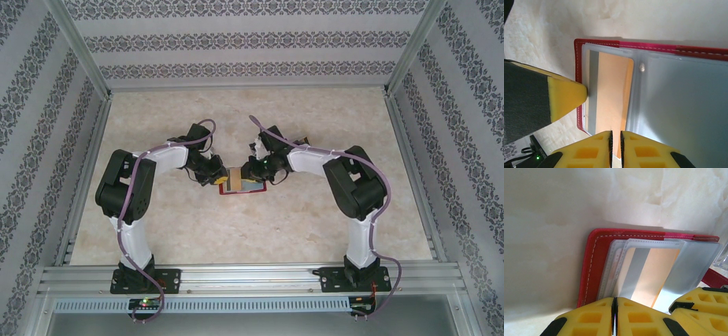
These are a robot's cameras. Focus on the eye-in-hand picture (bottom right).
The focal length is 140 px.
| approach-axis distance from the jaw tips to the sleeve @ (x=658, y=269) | 2cm |
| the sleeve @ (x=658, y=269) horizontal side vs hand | Right |
